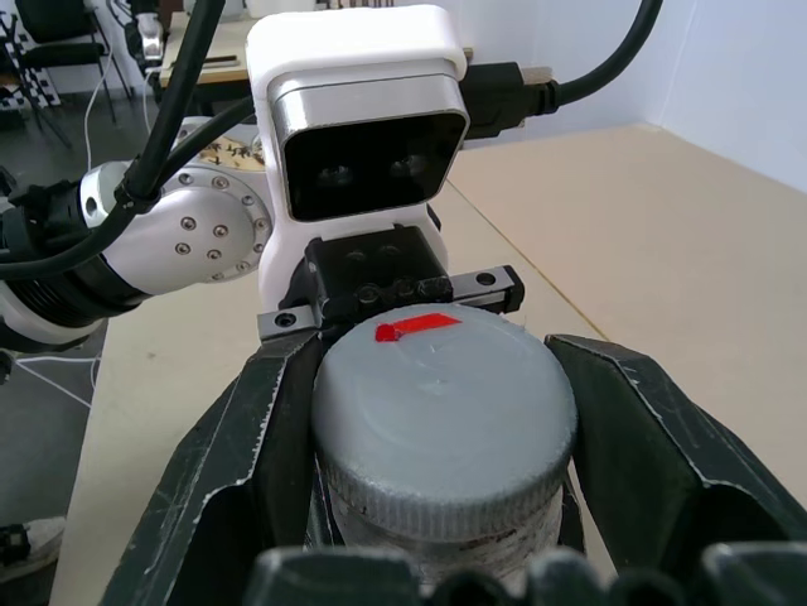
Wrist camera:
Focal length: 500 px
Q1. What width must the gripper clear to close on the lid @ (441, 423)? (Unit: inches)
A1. 1.8 in

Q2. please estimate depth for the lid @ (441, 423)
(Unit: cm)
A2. 8.3 cm

